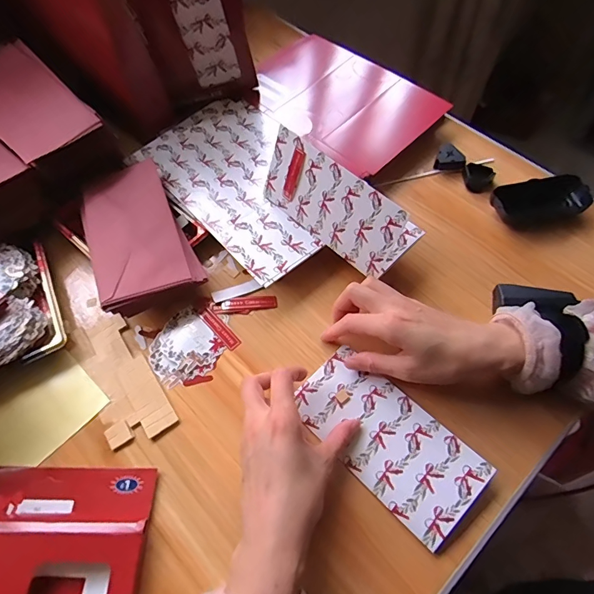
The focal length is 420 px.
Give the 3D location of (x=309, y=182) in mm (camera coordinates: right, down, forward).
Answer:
(13, -121, 440)

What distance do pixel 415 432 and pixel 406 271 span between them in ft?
0.591

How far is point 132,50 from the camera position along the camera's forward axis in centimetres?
48.5

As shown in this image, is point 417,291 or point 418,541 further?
point 417,291

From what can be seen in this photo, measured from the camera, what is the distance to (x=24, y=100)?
496 millimetres

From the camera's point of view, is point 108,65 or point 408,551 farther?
point 108,65

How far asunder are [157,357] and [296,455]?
191 mm

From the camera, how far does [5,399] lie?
0.402 metres

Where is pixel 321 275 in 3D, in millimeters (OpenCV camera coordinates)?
(27, -24, 461)

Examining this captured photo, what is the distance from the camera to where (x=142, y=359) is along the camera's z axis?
1.391 ft

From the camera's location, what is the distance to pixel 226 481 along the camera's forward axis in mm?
363

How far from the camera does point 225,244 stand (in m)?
0.461

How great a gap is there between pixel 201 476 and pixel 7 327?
24.1 centimetres

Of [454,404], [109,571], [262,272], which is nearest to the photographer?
[109,571]

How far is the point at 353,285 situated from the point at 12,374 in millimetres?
344

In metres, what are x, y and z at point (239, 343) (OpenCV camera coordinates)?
(-0.060, 0.048, 0.432)

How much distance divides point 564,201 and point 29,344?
61.3cm

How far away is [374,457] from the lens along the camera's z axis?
0.366m

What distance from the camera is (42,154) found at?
465mm

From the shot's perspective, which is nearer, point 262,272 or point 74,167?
point 262,272

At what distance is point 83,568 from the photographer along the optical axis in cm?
32.7

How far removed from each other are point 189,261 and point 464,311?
0.981ft

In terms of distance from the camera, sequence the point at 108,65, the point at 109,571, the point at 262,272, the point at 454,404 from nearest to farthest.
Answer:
1. the point at 109,571
2. the point at 454,404
3. the point at 262,272
4. the point at 108,65
